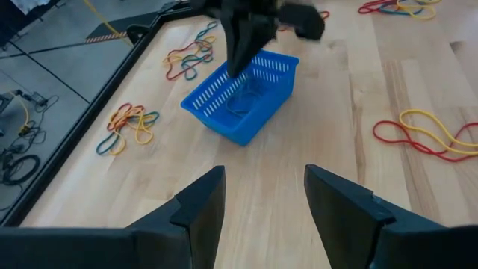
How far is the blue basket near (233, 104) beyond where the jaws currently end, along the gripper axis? 30 cm
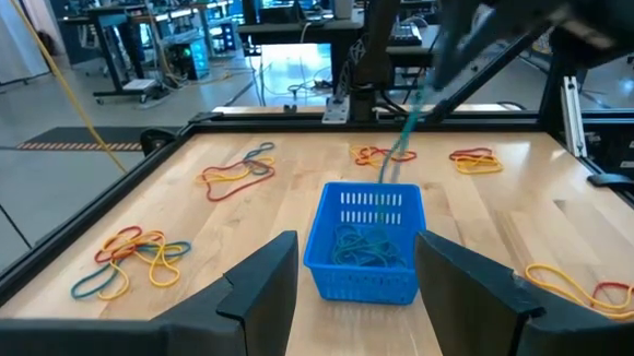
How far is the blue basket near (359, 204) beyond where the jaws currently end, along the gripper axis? 31 cm
